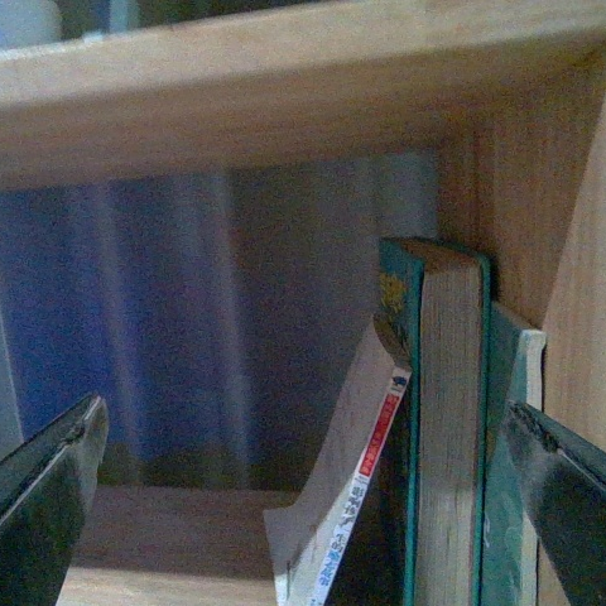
### Work out how far the gripper fingertips are from the teal book seen at (x=515, y=341).
14.7 centimetres.

